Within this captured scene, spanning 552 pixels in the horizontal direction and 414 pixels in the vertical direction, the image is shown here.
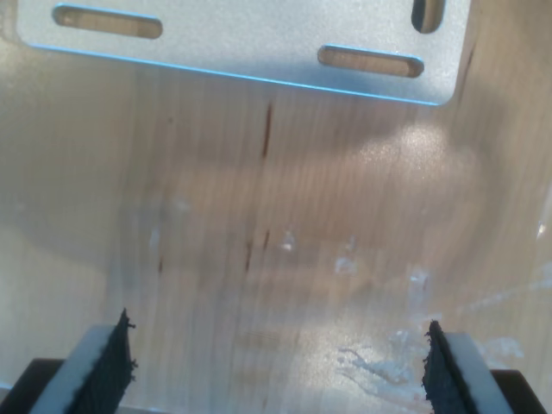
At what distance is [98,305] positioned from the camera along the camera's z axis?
169mm

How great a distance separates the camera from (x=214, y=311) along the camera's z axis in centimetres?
17.4

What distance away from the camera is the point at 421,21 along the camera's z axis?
6.12 inches

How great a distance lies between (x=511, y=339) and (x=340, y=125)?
0.089m

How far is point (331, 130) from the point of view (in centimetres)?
15.7

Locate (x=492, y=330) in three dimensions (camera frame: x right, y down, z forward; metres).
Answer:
(0.068, 0.041, 0.171)

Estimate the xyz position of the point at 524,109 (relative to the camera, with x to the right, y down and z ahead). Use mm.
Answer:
(72, -28, 157)

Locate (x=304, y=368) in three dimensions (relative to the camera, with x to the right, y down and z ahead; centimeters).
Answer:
(0.7, 5.5, 17.8)

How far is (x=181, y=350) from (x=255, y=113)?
8.1 cm

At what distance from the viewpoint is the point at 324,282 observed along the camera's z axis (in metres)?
0.172

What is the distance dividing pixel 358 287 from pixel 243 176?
0.173ft

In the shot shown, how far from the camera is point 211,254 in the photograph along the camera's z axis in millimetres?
169

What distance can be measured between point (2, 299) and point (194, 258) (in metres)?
0.062

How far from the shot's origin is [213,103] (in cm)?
15.5

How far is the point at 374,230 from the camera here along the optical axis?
6.46 inches

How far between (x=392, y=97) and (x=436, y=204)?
35 millimetres

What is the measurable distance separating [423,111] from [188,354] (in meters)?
0.108

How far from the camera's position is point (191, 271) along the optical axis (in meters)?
0.170
